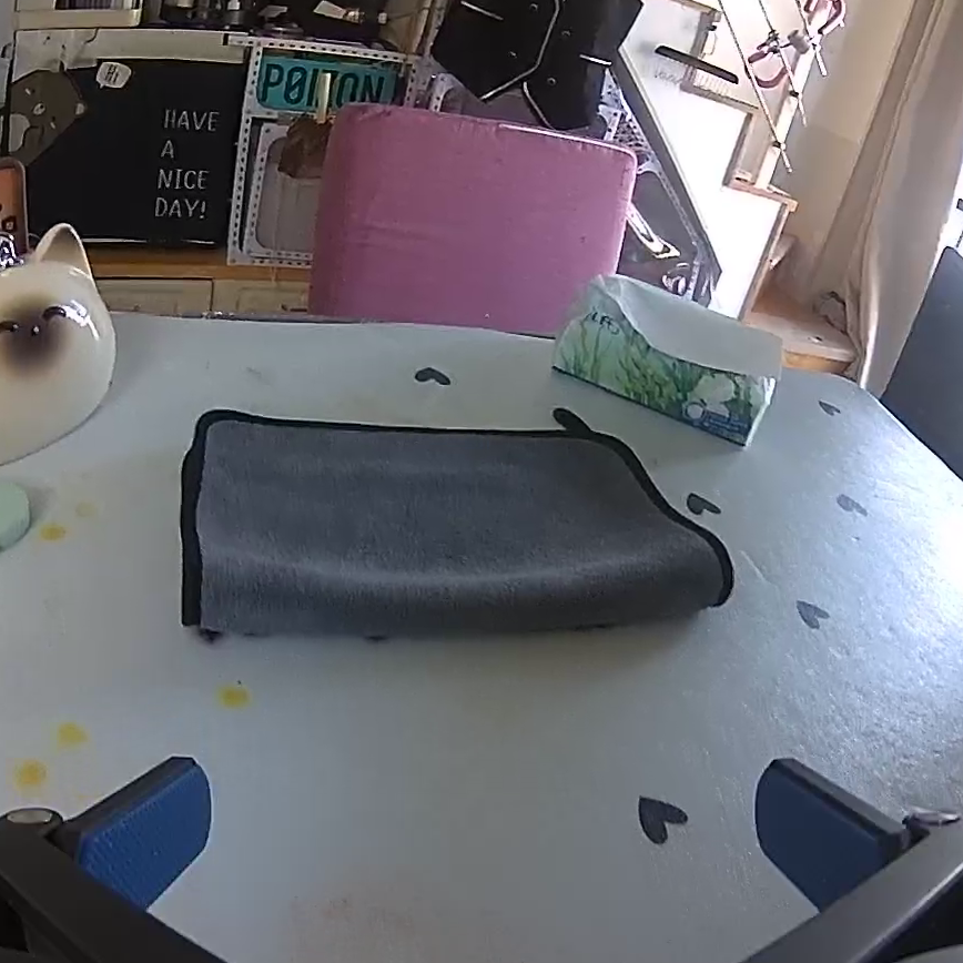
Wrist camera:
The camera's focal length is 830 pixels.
As the image shows it, is the tissue box located at (660,352) left or right of the grey towel located at (315,527)? right
Taking the grey towel located at (315,527) as the starting point, is the tissue box located at (660,352) up or down in the frame? up
